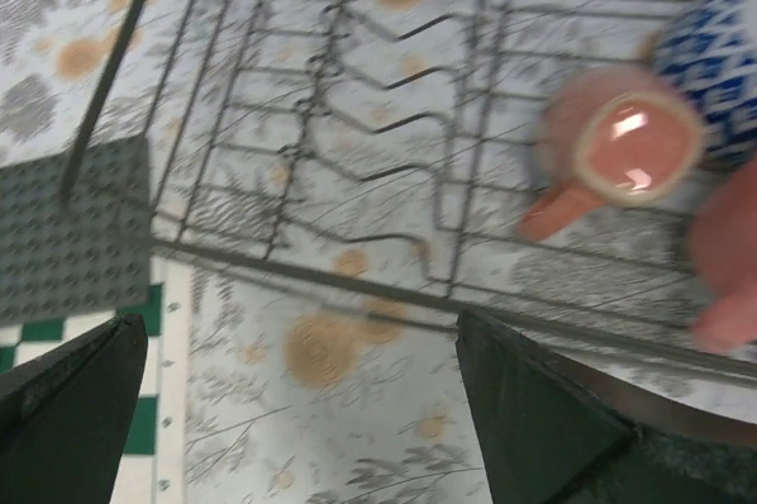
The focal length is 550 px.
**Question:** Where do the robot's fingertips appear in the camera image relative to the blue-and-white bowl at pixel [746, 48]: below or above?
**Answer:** below

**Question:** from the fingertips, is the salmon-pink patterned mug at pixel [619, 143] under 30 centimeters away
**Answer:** yes

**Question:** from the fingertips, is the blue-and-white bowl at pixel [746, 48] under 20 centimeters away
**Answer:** no

